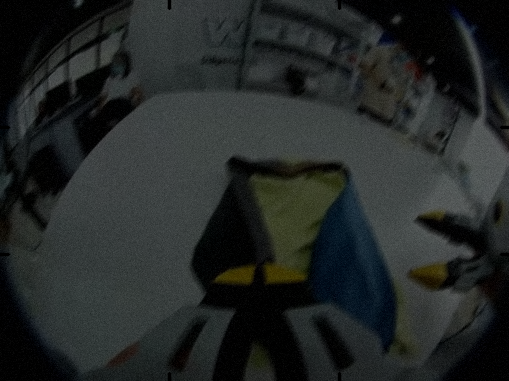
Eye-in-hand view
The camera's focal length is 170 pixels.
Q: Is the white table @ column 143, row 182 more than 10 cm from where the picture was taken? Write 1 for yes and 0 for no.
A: 1
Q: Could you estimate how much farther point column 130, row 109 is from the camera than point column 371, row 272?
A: 95.7 cm.
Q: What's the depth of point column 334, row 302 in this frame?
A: 12.6 cm.
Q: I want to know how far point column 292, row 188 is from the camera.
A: 25.7 cm.
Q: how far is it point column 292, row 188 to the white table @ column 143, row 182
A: 24.4 cm.
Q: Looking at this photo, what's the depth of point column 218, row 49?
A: 165.3 cm.
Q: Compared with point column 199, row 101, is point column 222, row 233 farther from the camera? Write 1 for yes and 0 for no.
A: 0
